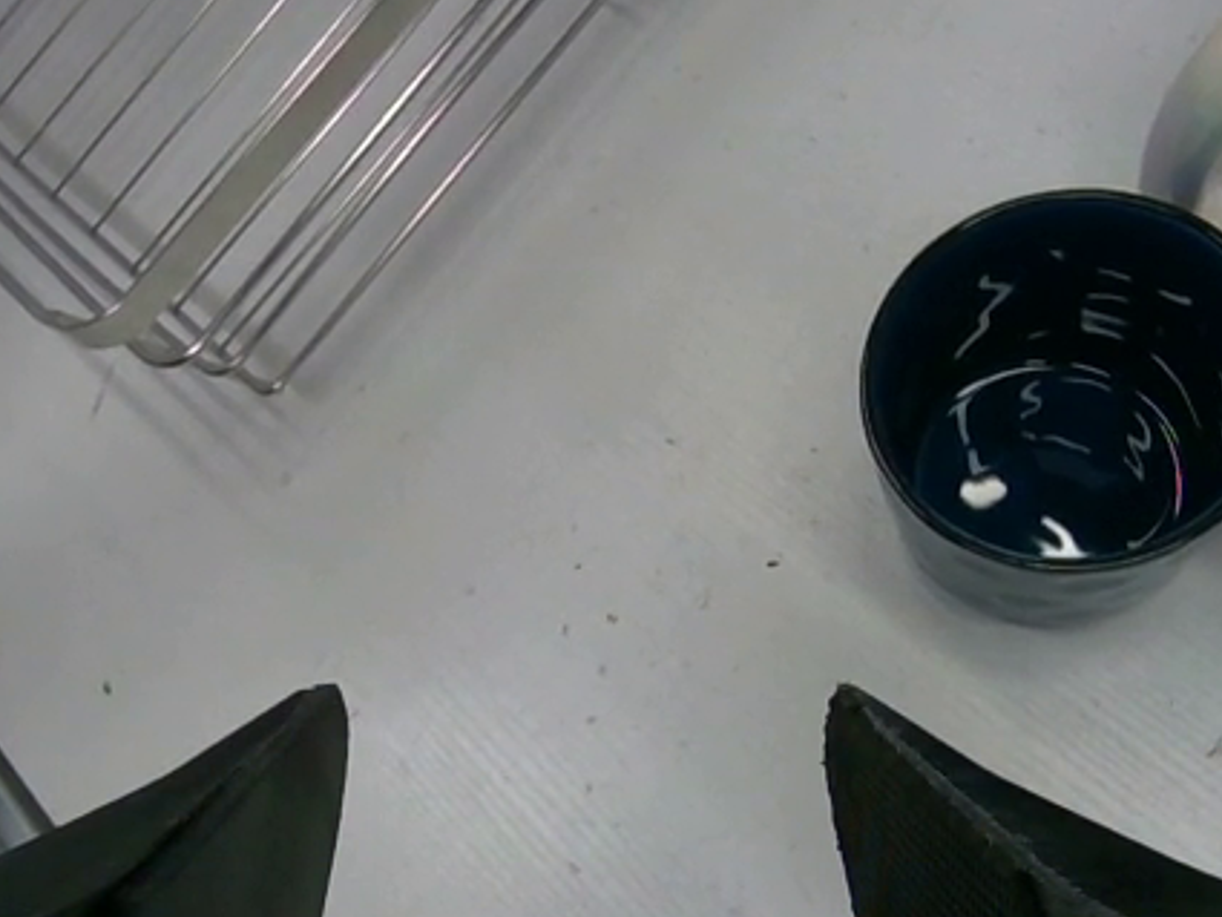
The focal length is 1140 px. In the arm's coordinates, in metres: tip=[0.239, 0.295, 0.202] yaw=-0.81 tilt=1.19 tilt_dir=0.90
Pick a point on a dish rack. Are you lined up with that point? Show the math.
Dish rack: at (194, 81)
Where the gripper would land, going straight down: (797, 806)
Offset right in the picture: about -0.232 m
Offset up in the picture: about 0.297 m
Picture right, in the arm's axes = (cos(yaw), sin(yaw)) = (cos(-0.81), sin(-0.81)) = (0.689, -0.724)
Picture up, in the arm's axes = (-sin(yaw), cos(yaw)) = (0.724, 0.689)
Move = offset right * picture right + offset up * picture up = -0.232 * (0.689, -0.724) + 0.297 * (0.724, 0.689) = (0.055, 0.373) m
Goal = tip + move = (0.239, 0.295) + (0.055, 0.373) = (0.294, 0.668) m
Length of the move = sqrt(0.055^2 + 0.373^2) = 0.377 m
Lined up (within 0.02 m)? 0.377 >= 0.02, so no
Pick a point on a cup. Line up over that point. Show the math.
Cup: at (1079, 369)
Where the gripper would land, going straight down: (797, 806)
Offset right in the picture: about 0.086 m
Offset up in the picture: about 0.114 m
Picture right, in the arm's axes = (cos(yaw), sin(yaw)) = (cos(-0.81), sin(-0.81)) = (0.689, -0.724)
Picture up, in the arm's axes = (-sin(yaw), cos(yaw)) = (0.724, 0.689)
Move = offset right * picture right + offset up * picture up = 0.086 * (0.689, -0.724) + 0.114 * (0.724, 0.689) = (0.142, 0.016) m
Goal = tip + move = (0.239, 0.295) + (0.142, 0.016) = (0.381, 0.311) m
Length of the move = sqrt(0.142^2 + 0.016^2) = 0.143 m
Lined up to begin with (within 0.02 m)? 0.143 >= 0.02, so no
